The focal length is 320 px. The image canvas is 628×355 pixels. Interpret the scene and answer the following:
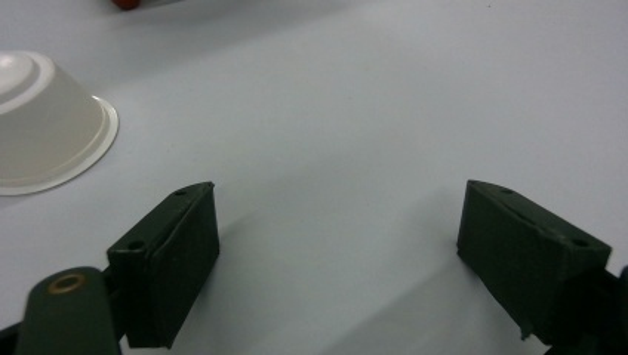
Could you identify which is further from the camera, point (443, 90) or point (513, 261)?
point (443, 90)

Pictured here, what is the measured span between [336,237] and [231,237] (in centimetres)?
3.4

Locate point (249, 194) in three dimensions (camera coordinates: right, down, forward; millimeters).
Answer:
(-23, 6, 113)

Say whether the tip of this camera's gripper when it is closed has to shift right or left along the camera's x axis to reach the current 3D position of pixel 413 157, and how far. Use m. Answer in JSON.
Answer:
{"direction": "right", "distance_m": 0.029}

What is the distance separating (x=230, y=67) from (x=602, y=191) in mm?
161

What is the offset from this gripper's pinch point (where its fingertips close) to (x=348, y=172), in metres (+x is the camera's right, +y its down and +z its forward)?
(0.003, -0.009, 0.005)

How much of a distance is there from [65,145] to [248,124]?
2.54 inches

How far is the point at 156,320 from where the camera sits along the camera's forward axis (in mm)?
61

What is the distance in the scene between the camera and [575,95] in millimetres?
146

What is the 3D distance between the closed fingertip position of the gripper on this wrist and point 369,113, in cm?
4.5

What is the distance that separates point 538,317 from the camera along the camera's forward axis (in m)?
0.064

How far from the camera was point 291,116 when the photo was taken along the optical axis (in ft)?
0.446

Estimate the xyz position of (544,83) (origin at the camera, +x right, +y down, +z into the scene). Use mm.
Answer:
(109, -45, 151)

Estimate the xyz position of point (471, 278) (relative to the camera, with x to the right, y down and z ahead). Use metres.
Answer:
(0.047, 0.030, 0.096)

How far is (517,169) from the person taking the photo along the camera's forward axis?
121mm

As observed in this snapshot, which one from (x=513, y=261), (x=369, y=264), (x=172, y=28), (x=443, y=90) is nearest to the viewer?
(x=513, y=261)

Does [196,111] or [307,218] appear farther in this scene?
[196,111]

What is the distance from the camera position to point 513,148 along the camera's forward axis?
5.01 inches

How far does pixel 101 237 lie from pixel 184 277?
0.051 meters

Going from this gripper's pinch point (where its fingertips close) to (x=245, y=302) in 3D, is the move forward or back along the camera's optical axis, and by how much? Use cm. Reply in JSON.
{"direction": "back", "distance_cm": 2.2}

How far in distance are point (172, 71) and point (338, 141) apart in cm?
8.9

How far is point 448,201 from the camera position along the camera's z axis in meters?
0.112

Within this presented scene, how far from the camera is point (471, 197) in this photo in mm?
83

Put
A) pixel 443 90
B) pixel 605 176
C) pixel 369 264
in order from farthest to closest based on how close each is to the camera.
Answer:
pixel 443 90 > pixel 605 176 > pixel 369 264

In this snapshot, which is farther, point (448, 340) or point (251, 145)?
point (251, 145)

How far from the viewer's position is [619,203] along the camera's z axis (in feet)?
0.369

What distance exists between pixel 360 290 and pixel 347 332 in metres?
0.012
